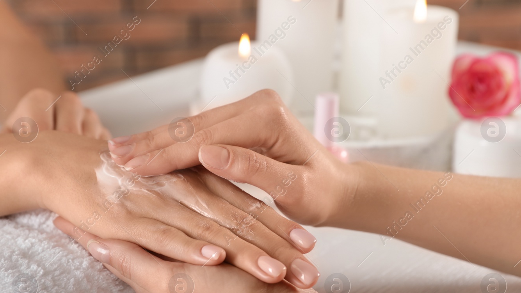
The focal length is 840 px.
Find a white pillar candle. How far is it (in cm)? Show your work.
Pixel: (243, 72)
Opposite edges: (201, 80), (289, 65)
Apparent size = √((289 - 201)² + (80 - 65)²) = 89 px
True size ≈ 7.1 cm
Depth = focal length · true size / apparent size = 840 · 7.1 / 89 = 67.0 cm
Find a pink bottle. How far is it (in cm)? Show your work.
Pixel: (329, 124)
Opposite edges: (323, 93), (342, 161)
Apparent size = √((342 - 323)² + (161 - 93)²) = 71 px
True size ≈ 5.4 cm
Depth = focal length · true size / apparent size = 840 · 5.4 / 71 = 63.9 cm
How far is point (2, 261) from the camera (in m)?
0.454
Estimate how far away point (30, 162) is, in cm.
51.6
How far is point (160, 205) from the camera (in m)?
0.499
